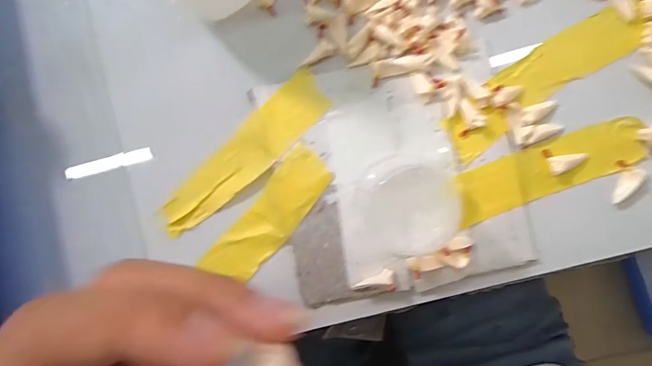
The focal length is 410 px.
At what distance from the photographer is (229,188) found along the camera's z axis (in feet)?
0.55

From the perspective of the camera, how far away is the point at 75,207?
177mm

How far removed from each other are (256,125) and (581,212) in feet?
0.43

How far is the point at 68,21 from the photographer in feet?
0.57

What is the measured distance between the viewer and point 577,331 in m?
1.02

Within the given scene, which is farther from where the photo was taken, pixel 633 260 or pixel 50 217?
pixel 633 260

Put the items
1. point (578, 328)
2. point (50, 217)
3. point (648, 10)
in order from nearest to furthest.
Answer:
1. point (648, 10)
2. point (50, 217)
3. point (578, 328)

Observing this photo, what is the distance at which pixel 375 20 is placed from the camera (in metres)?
0.16

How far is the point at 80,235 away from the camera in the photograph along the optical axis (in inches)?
6.99

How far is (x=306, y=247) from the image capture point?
16.4cm

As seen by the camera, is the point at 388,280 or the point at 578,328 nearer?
the point at 388,280

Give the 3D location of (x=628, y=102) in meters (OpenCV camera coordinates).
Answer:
(0.119, -0.032, 0.157)

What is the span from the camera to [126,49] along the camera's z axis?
6.98 inches

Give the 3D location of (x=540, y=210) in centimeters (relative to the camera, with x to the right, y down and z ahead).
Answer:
(8.4, 1.1, 15.8)

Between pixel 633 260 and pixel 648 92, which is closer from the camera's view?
pixel 648 92

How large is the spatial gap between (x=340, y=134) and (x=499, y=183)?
65 millimetres

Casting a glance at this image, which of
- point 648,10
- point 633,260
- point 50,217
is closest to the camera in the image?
point 648,10

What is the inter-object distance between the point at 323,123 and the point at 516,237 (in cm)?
8.7

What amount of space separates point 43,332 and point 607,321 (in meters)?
1.21

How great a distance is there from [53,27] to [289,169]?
118 millimetres

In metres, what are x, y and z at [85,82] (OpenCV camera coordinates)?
(-0.100, -0.042, 0.172)

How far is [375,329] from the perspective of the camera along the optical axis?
0.600 feet

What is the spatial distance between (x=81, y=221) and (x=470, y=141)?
0.17m
